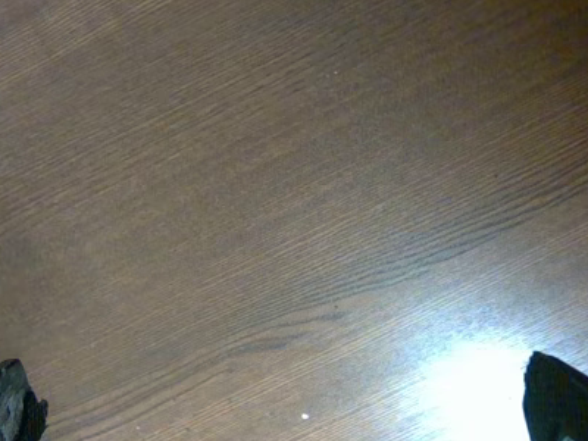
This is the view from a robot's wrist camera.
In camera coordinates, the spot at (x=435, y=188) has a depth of 379 millimeters.
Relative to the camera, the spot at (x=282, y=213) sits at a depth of 369 millimeters.
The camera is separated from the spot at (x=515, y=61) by 378 millimeters.
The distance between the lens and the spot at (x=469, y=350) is 390 millimeters.
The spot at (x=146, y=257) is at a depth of 361 millimeters.
